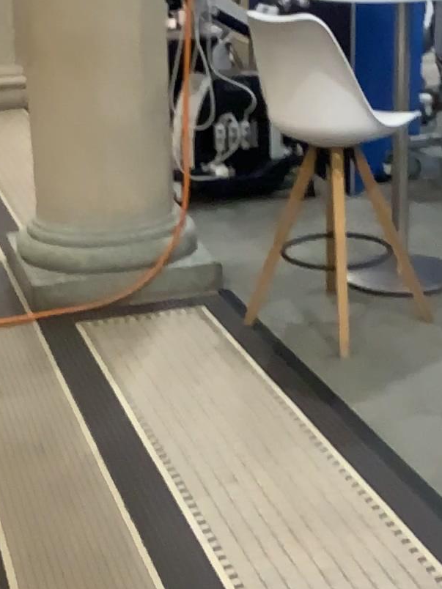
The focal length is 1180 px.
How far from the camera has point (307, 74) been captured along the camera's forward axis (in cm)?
359

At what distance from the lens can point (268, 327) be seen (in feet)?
13.3

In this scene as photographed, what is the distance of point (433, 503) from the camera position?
2.91m

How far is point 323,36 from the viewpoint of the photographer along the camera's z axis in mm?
3601

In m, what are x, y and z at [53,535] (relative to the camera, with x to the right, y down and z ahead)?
(-0.40, 0.57, 2.81)

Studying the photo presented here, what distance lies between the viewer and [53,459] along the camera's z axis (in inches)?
125

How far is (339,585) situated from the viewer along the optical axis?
8.50 ft

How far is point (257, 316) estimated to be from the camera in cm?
417

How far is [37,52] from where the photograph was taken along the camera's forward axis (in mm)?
4087

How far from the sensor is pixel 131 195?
14.2 feet
